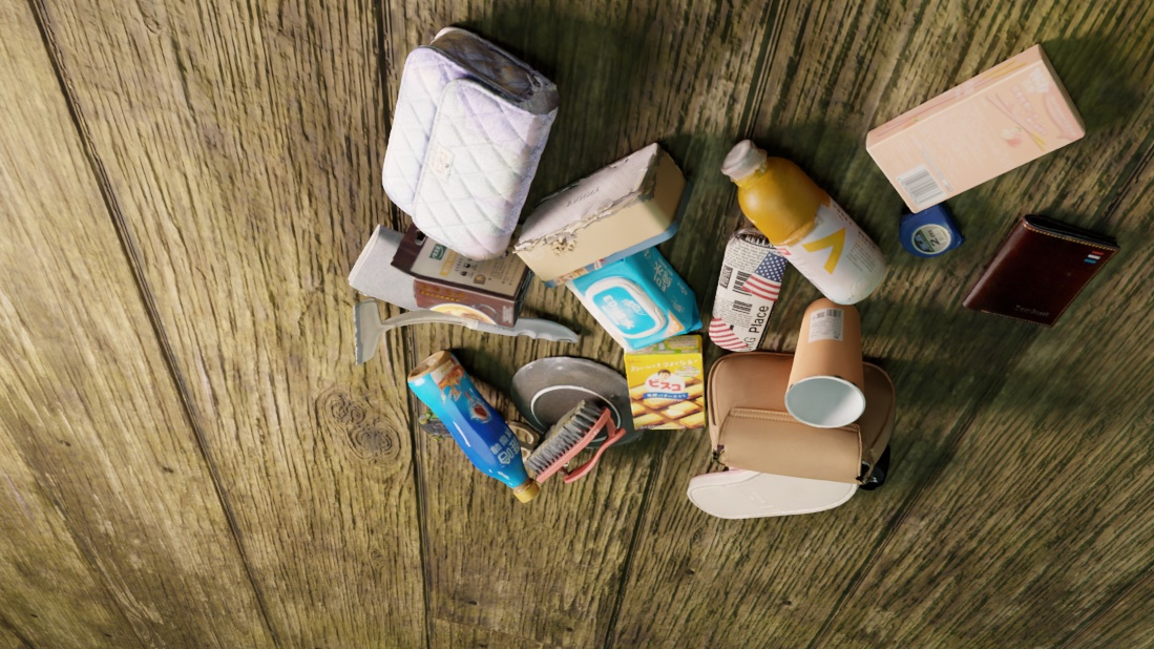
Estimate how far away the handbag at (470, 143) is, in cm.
87.9
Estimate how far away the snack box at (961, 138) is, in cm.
81.5
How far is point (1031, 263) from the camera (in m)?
0.913
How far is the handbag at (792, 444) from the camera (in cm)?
104.8
